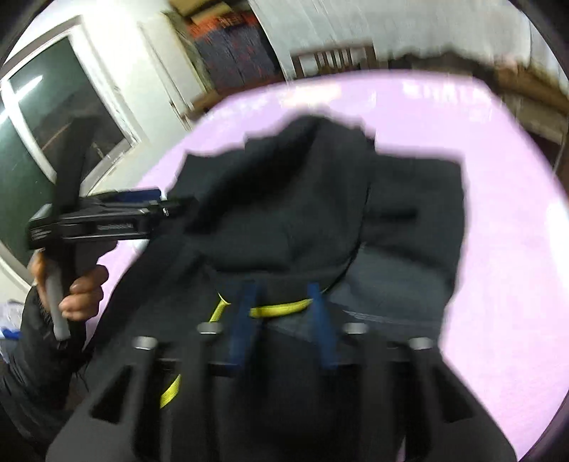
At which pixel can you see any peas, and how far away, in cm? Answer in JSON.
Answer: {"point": null, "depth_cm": null}
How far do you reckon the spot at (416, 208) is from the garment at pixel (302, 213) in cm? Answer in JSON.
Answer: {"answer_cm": 9.9}
